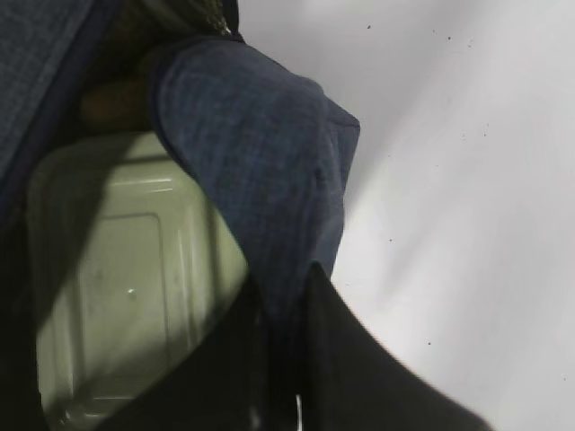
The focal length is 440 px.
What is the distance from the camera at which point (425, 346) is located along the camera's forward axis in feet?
1.006

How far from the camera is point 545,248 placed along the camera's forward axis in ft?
0.959

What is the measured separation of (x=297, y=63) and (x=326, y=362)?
0.252m

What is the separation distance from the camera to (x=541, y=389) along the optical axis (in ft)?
0.989

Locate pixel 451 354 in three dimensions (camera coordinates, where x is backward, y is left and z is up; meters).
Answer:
(-0.305, -0.111, -0.107)

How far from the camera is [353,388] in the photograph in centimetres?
6.6

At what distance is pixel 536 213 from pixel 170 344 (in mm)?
243

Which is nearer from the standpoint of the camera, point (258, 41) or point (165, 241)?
point (165, 241)

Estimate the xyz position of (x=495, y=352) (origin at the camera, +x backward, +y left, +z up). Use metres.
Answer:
(-0.302, -0.140, -0.104)

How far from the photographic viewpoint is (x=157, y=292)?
178mm

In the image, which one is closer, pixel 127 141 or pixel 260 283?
pixel 260 283

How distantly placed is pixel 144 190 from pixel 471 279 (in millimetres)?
225

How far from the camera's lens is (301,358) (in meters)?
0.100

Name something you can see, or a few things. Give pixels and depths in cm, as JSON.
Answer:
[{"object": "box lid", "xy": [136, 279], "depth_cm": 18.1}]

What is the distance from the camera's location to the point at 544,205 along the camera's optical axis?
29.0 centimetres

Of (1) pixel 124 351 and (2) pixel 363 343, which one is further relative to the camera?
(1) pixel 124 351

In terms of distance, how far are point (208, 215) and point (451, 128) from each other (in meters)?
0.189

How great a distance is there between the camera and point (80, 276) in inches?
7.32
